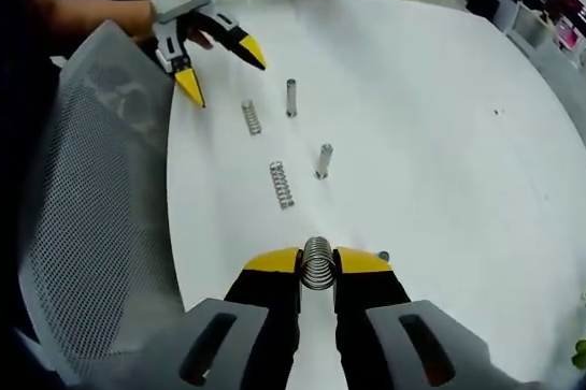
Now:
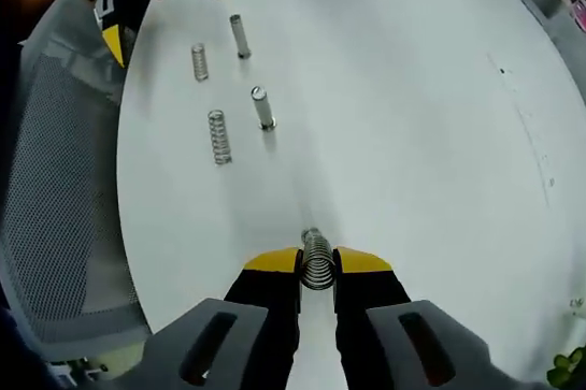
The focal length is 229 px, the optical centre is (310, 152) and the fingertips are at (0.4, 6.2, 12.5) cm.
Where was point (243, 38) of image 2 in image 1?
[293, 99]
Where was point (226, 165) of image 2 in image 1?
[289, 208]
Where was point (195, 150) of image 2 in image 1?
[258, 196]
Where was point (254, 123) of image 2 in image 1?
[309, 171]
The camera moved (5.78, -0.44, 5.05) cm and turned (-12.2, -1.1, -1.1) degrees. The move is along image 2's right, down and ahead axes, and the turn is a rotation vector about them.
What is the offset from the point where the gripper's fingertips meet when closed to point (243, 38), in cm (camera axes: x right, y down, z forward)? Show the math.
Match in image 1: (293, 99)
Lens distortion: too large to triangulate
Depth ~ 21.2 cm
Right of the camera ~ -7.0 cm
Down from the camera ~ -12.0 cm
From the fingertips = (right, down, depth) - fingertips = (-7.0, -12.0, 21.2) - (0.4, 6.2, 12.5) = (-7.4, -18.2, 8.7) cm
If I closed now, would that point be between the fingertips? no
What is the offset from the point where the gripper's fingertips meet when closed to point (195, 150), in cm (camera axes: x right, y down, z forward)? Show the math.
Match in image 1: (258, 196)
Lens distortion: too large to triangulate
Depth ~ 20.3 cm
Right of the camera ~ -11.2 cm
Down from the camera ~ -0.1 cm
From the fingertips = (right, down, depth) - fingertips = (-11.2, -0.1, 20.3) - (0.4, 6.2, 12.5) = (-11.6, -6.3, 7.8) cm
If I closed now, would that point be between the fingertips? no
